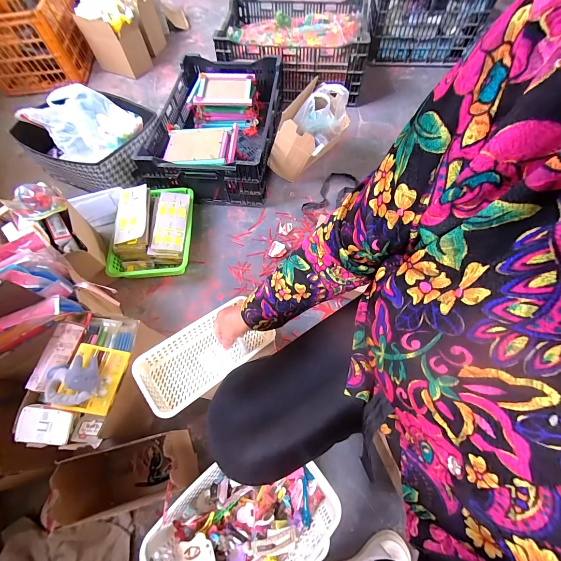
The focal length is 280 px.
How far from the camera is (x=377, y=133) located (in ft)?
3.87

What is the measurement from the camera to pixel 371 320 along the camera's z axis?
0.812 ft

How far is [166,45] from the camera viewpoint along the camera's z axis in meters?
1.58

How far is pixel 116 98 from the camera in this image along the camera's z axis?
1.01 m

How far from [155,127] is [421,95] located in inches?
46.20

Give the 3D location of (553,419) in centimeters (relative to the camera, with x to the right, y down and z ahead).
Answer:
(13.5, 6.9, 13.6)

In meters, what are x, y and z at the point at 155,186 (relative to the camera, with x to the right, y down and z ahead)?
(-0.442, -0.332, 0.980)

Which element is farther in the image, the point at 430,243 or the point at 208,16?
the point at 208,16

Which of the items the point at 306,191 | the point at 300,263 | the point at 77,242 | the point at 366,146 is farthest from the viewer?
the point at 366,146

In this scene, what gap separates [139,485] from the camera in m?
0.62

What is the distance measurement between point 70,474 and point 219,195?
826mm

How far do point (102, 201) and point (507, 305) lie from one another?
110.7 cm

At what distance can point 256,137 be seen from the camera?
3.770ft

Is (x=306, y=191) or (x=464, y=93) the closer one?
(x=464, y=93)

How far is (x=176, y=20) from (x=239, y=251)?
1.80 m

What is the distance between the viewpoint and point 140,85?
54.92 inches

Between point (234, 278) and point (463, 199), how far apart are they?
749 mm

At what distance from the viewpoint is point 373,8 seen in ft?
4.25

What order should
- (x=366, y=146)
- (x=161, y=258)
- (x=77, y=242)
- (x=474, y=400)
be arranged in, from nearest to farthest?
(x=474, y=400) → (x=77, y=242) → (x=161, y=258) → (x=366, y=146)

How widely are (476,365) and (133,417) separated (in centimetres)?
70.3

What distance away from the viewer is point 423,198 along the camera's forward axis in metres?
0.17

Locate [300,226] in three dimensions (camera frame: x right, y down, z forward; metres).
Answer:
(0.067, -0.187, 0.947)

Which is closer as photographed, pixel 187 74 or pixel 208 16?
pixel 187 74
